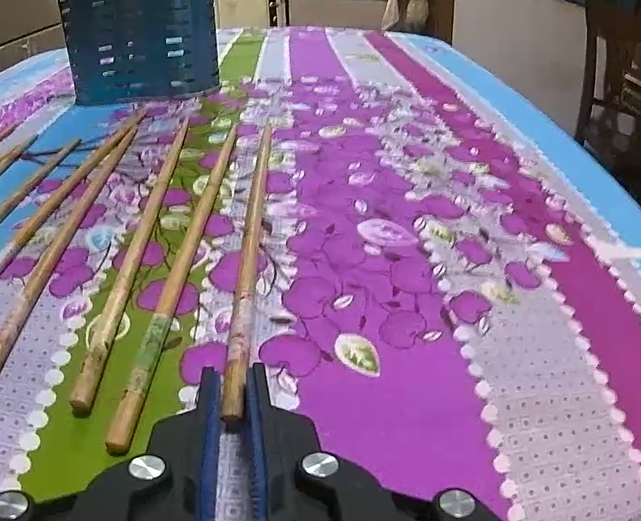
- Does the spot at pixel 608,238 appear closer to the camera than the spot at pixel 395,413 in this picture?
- No.
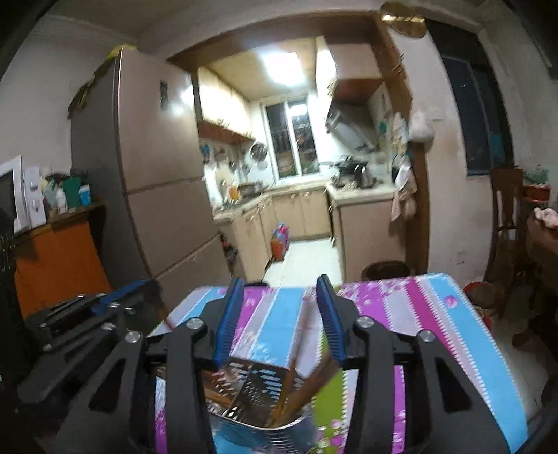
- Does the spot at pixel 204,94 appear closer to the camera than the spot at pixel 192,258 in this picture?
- No.
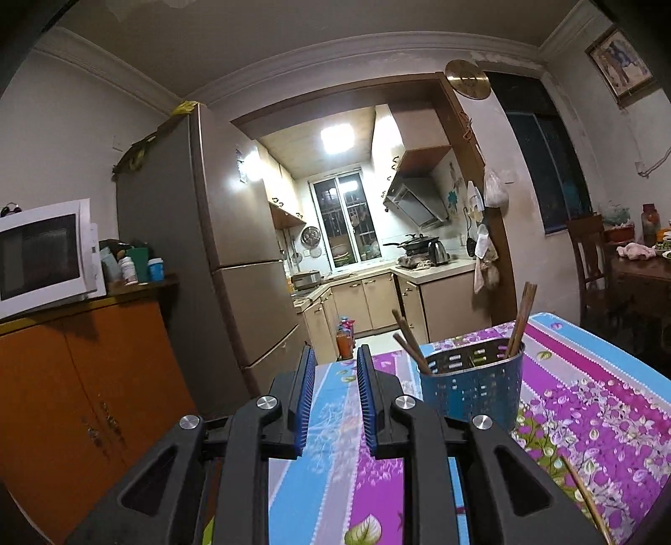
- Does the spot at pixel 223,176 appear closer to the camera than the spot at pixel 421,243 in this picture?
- Yes.
